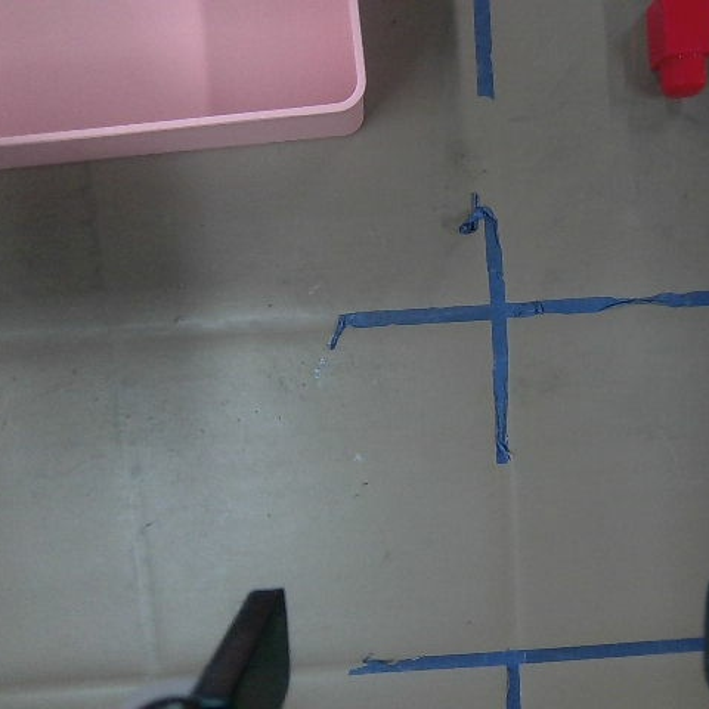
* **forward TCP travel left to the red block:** 26.5 centimetres
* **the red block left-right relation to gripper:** right
